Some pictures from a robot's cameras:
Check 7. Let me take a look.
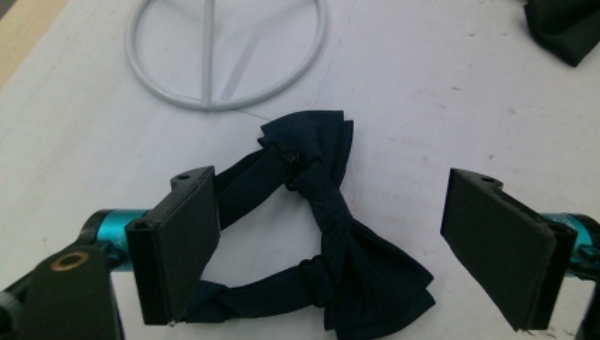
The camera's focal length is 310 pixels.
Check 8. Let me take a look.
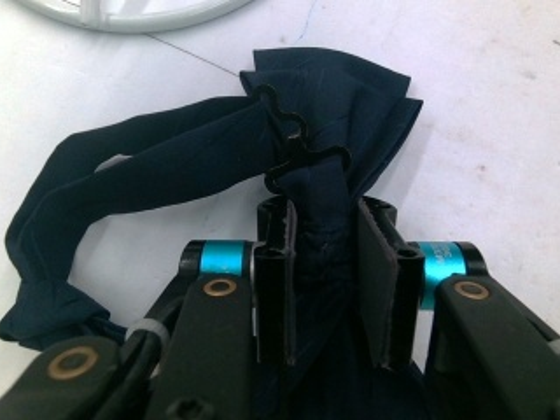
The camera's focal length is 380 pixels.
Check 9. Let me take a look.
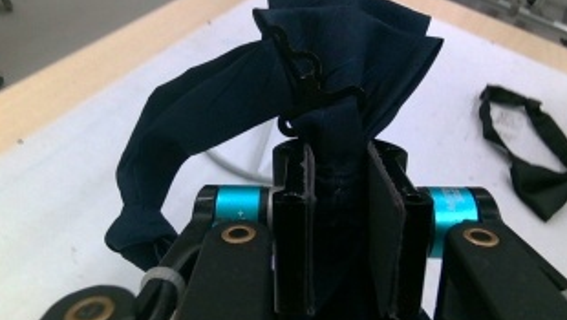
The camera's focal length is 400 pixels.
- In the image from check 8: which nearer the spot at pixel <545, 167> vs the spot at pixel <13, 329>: spot at pixel <13, 329>
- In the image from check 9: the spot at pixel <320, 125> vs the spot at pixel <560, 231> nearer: spot at pixel <320, 125>
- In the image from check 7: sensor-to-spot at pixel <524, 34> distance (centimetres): 19.0
